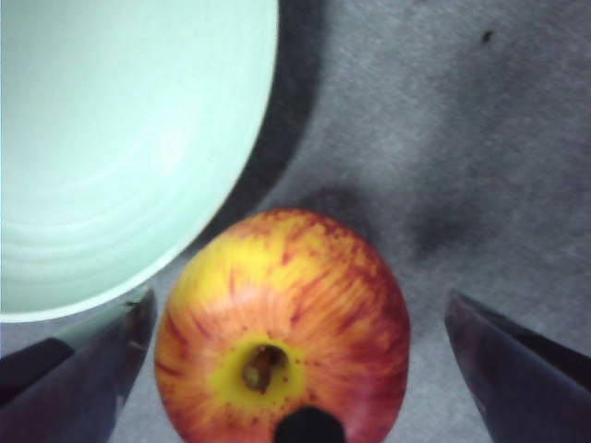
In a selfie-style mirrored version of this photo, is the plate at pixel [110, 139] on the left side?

no

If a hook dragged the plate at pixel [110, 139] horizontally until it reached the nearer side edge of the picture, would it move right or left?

left

